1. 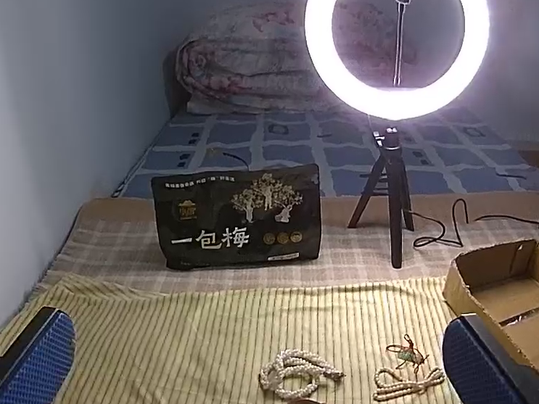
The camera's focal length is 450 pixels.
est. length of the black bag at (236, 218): 9.5 inches
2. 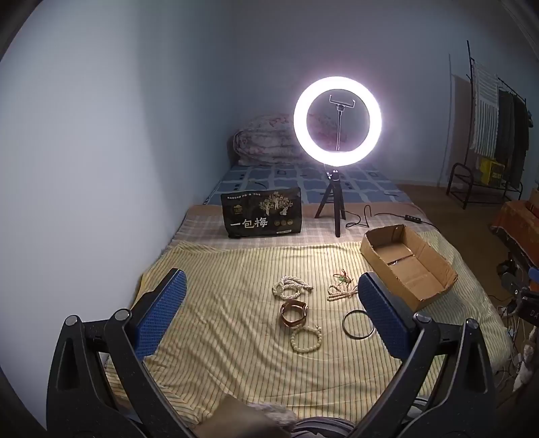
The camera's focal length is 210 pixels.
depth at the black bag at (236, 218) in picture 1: 25.3 inches
